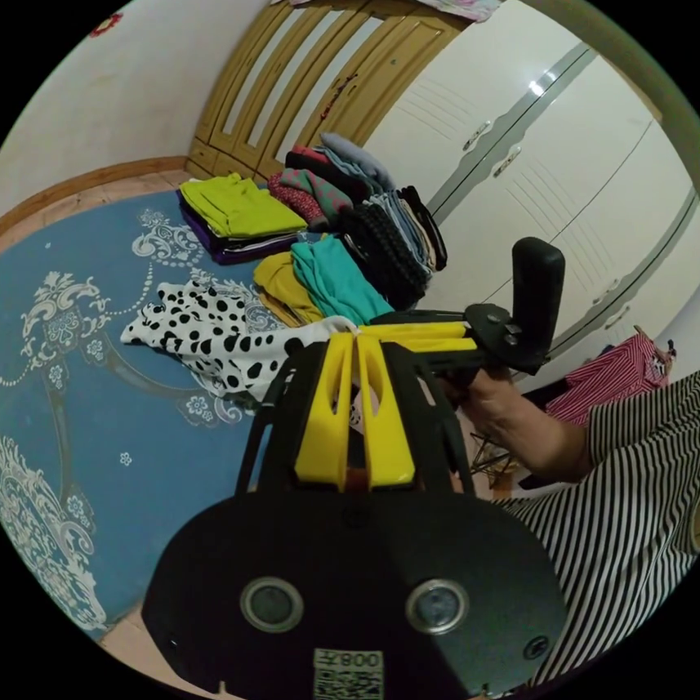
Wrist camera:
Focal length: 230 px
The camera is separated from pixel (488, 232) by 93.2 cm.
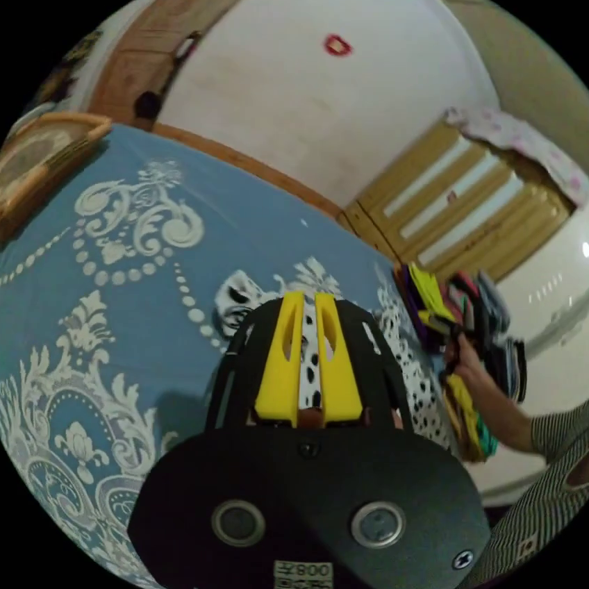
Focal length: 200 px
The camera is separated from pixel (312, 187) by 216.1 cm.
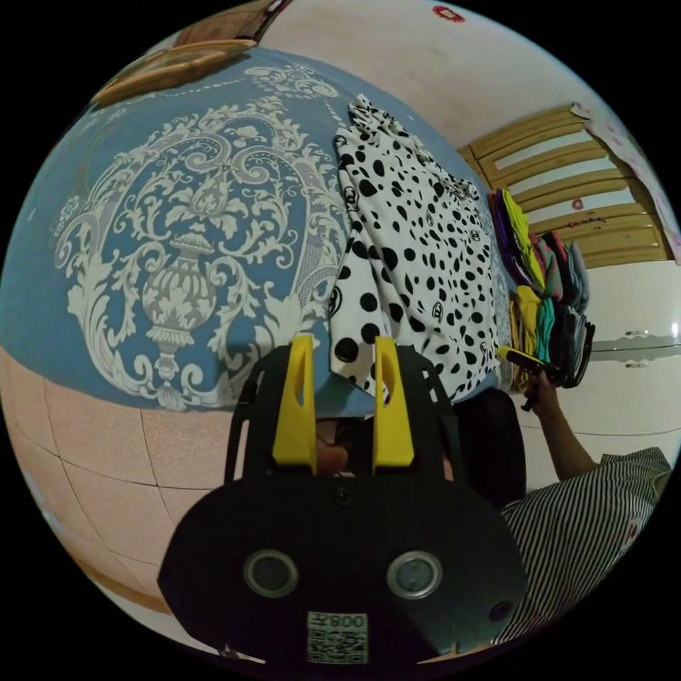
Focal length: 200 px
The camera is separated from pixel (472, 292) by 39.1 cm.
